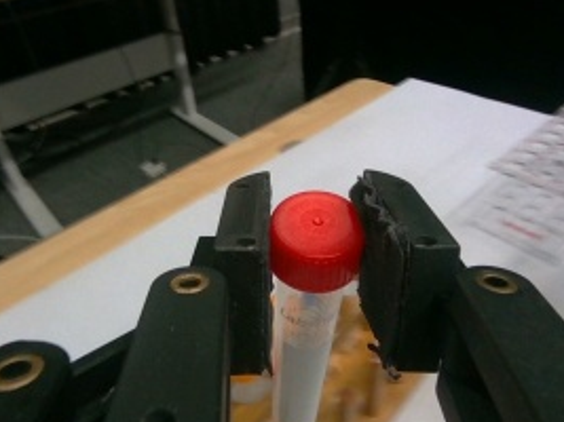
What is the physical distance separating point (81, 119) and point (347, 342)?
206.9 cm

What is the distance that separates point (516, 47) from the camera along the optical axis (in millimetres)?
1075

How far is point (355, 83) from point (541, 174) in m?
0.439

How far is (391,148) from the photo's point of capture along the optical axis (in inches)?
22.56

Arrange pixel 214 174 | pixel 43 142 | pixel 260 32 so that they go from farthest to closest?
pixel 260 32 > pixel 43 142 > pixel 214 174

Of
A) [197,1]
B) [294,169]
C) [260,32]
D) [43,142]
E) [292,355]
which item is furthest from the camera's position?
[260,32]

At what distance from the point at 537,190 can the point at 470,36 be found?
0.898 m

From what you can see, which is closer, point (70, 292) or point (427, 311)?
point (427, 311)

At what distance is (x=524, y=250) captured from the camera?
421mm

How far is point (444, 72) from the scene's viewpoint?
1.302m

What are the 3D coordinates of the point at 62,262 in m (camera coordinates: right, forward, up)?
(-0.230, 0.476, -0.054)

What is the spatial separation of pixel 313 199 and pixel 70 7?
208.3 cm

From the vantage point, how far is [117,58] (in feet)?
5.624

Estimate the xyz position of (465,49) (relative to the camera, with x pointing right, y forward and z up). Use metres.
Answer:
(0.485, 1.204, 0.427)

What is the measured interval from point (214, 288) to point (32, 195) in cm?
173.7

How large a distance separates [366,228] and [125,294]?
0.362m

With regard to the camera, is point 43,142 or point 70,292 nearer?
point 70,292

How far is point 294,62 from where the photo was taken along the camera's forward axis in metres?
2.445

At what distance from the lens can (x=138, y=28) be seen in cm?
203.0

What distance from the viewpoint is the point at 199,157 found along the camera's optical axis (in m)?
1.751

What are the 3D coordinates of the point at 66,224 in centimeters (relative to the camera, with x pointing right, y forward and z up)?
(-70.6, 148.6, -4.5)

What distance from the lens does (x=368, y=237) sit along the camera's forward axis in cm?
9.2

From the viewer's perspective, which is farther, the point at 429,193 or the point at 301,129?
the point at 301,129
